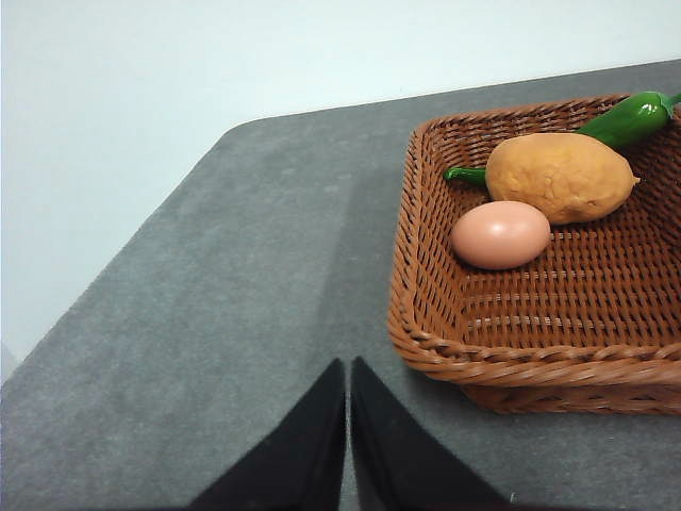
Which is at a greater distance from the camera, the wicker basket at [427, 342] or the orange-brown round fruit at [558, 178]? the orange-brown round fruit
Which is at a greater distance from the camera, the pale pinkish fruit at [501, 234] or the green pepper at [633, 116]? the green pepper
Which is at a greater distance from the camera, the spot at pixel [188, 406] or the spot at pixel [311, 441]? the spot at pixel [188, 406]
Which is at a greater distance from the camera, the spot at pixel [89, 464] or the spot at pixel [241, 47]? the spot at pixel [241, 47]
